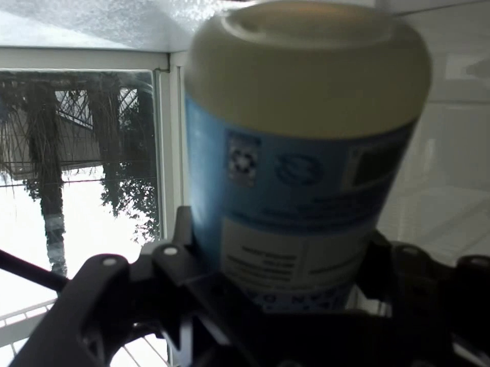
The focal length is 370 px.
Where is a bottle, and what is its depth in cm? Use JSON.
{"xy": [307, 77], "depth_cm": 8.6}
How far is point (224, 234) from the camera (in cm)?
11.1
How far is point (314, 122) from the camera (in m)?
0.086
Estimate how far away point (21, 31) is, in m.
0.317
